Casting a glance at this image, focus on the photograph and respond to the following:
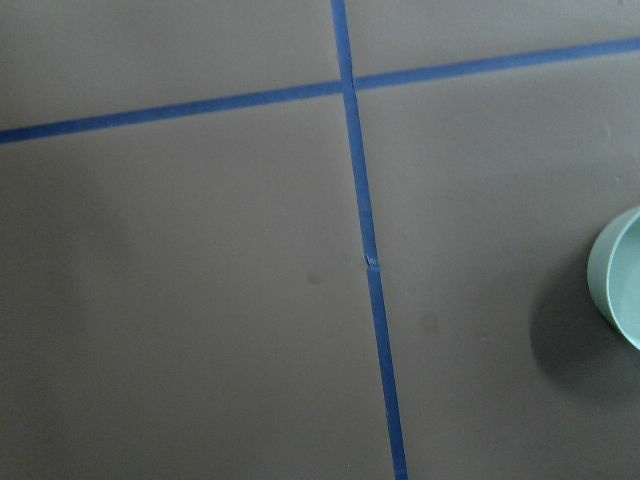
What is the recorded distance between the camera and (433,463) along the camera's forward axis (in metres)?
0.355

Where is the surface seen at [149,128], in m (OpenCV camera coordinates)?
(-0.125, -0.083, 0.339)

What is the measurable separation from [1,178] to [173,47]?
16.0 cm

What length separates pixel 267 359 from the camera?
350mm

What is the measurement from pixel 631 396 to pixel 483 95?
25.3 cm

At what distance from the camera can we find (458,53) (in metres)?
0.335

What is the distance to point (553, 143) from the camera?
33.8 cm

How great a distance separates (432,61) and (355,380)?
24.1 cm

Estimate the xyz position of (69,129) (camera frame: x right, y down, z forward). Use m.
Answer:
(-0.184, -0.083, 0.340)

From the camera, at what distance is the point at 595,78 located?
13.18 inches

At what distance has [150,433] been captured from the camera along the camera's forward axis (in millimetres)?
354

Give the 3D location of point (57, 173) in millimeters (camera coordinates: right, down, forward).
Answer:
(-194, -51, 342)

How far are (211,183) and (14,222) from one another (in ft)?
0.492

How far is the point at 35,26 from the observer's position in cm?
33.5

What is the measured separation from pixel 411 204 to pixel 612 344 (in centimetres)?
18.5

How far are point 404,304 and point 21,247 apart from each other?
288 mm

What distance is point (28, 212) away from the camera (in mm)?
344

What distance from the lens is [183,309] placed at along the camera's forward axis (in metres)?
0.348
